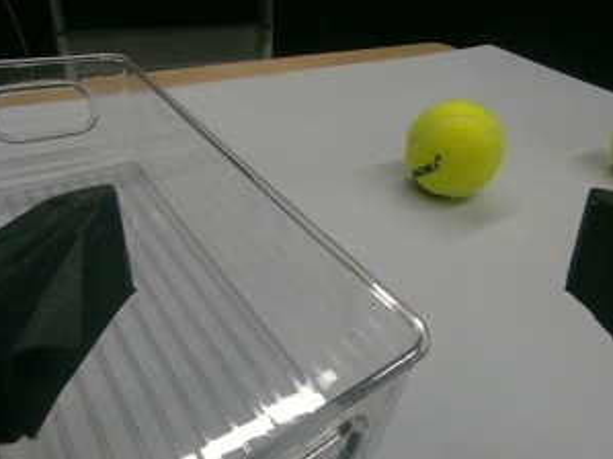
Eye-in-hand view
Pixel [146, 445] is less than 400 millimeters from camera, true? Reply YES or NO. YES
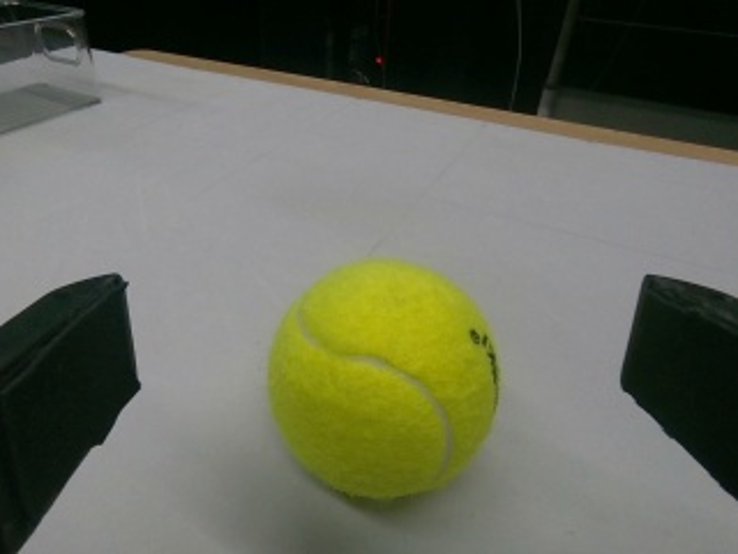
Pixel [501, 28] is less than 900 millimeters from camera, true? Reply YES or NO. NO
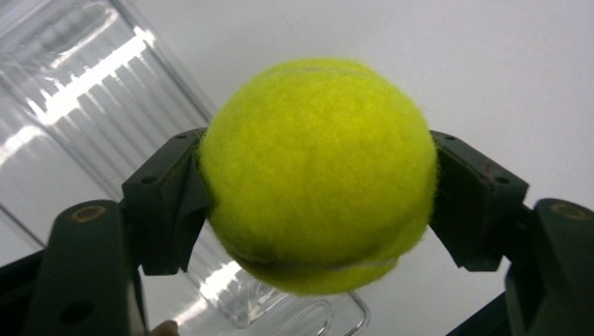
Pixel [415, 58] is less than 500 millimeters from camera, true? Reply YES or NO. YES
